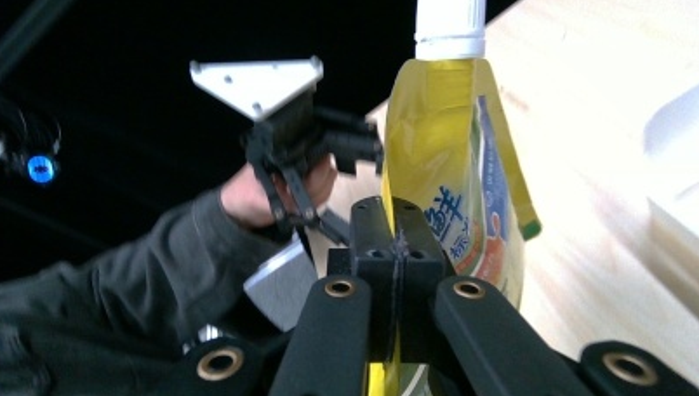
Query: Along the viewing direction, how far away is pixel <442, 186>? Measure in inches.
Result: That's 5.5 in.
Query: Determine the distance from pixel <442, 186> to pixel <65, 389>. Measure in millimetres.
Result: Close to 404 mm.
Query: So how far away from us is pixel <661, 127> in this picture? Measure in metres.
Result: Estimated at 0.236 m.
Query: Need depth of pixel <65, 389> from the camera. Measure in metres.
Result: Its depth is about 0.343 m.
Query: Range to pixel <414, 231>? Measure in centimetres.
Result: 9.4 cm from the camera.
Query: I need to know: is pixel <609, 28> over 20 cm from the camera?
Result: yep
